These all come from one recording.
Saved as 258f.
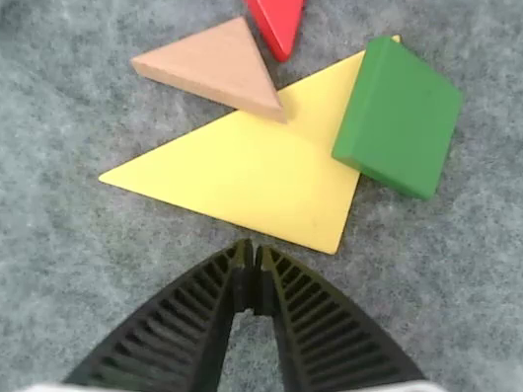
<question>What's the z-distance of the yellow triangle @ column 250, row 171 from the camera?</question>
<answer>12.7 cm</answer>
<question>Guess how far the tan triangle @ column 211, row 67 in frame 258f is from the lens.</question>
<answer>12.1 cm</answer>
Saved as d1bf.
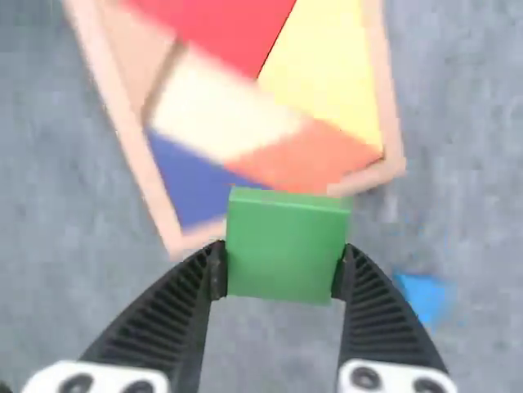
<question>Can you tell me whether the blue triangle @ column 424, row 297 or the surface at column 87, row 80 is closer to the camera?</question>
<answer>the surface at column 87, row 80</answer>
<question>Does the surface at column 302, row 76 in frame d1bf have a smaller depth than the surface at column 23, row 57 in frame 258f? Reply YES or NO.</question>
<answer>NO</answer>
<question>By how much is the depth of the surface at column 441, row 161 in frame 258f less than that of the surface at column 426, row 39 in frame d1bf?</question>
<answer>4.9 cm</answer>
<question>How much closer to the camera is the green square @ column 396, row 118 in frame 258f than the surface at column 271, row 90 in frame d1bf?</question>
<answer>4.1 cm</answer>
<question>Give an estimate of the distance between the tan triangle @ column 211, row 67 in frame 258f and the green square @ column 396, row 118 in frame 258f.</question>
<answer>5.3 cm</answer>
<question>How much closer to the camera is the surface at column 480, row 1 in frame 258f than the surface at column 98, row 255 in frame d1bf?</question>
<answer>4.6 cm</answer>
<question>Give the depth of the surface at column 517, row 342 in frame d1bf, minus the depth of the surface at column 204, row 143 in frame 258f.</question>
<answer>11.3 cm</answer>
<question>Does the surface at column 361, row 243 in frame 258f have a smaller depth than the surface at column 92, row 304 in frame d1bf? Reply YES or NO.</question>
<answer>YES</answer>
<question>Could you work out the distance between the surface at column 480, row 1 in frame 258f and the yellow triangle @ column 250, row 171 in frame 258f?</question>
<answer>8.8 cm</answer>
